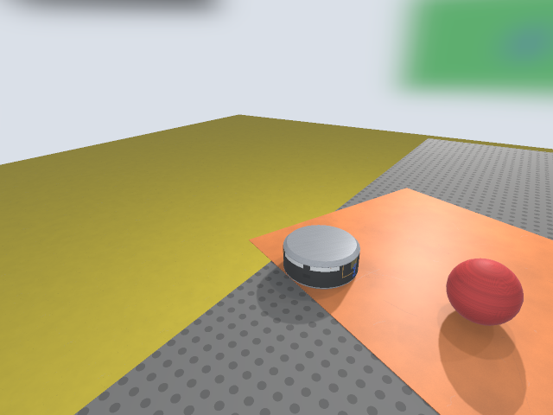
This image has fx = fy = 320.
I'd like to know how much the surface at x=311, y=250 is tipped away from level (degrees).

0°

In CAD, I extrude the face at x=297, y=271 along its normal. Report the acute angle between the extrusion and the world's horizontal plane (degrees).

0°

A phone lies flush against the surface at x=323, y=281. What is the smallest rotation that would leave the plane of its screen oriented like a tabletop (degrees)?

90°

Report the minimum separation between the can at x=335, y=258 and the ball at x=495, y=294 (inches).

3.3 inches

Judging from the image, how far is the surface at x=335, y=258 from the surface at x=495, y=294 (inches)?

5.3 inches

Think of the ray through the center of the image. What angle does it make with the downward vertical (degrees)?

65°

